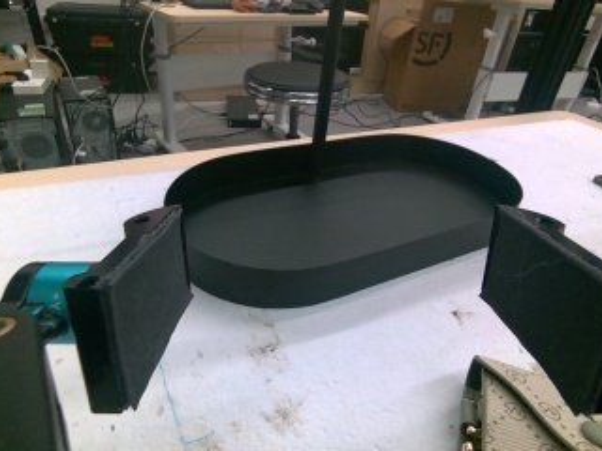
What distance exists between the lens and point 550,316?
7.9 cm

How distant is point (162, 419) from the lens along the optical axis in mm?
178

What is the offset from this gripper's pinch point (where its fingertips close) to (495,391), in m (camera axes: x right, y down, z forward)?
(0.077, 0.068, 0.069)

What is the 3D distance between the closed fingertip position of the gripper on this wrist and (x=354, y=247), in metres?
0.186

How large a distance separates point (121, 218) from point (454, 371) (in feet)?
0.814

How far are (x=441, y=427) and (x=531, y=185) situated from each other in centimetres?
32.3

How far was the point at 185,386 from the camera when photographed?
0.193 metres

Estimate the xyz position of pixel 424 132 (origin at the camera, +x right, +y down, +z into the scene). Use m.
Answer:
(0.167, -0.126, 0.550)

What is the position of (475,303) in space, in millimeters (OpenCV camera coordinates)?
(110, 49, 258)

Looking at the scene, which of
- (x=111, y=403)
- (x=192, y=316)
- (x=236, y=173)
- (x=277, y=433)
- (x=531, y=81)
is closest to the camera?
(x=111, y=403)

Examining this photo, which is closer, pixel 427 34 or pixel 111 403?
pixel 111 403

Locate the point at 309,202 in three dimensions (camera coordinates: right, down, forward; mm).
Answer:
(7, -20, 344)

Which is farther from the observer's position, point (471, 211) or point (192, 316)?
point (471, 211)

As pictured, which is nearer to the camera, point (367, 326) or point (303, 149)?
point (367, 326)

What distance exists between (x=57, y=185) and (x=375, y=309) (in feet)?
0.928

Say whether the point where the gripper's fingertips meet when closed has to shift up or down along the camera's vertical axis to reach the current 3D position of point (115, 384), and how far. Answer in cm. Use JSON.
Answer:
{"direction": "down", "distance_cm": 2.1}

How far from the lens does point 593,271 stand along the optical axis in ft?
0.226

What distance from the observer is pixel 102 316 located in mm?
66

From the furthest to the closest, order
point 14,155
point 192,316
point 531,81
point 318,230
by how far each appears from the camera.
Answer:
point 531,81
point 14,155
point 318,230
point 192,316

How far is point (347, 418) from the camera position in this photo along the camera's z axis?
18.6 centimetres

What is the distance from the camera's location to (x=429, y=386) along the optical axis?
0.670 ft

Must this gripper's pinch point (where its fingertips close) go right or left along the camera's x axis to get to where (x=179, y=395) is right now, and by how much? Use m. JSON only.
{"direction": "left", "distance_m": 0.067}

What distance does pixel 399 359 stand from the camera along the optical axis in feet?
0.711

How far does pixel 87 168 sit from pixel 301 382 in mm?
295

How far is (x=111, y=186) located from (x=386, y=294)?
245 mm

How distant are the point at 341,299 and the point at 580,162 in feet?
1.397

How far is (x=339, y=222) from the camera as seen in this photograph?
0.322 meters
